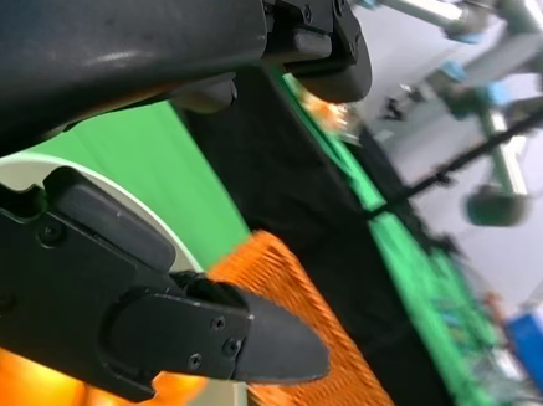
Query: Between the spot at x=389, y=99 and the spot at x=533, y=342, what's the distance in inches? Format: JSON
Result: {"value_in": 32}
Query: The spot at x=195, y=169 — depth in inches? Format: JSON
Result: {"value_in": 25}
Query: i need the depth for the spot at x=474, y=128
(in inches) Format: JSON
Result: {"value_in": 77}
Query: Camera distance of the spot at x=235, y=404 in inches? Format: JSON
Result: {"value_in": 11}
